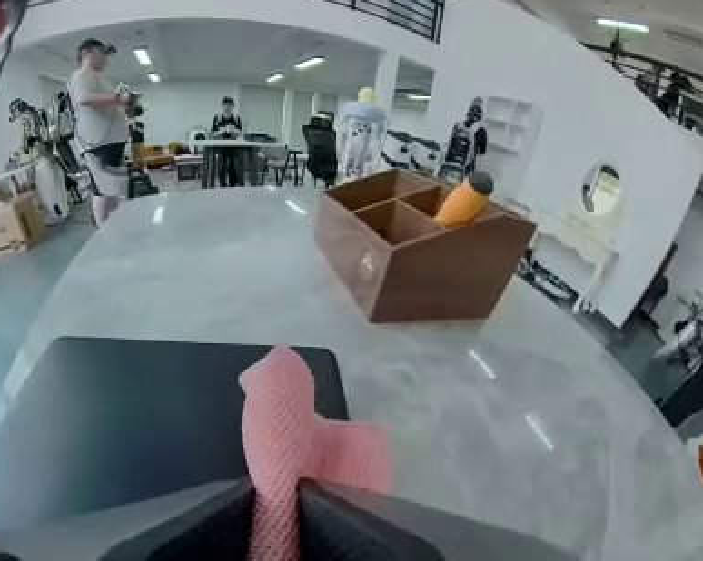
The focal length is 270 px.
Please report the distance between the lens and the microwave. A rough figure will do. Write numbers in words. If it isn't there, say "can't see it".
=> can't see it
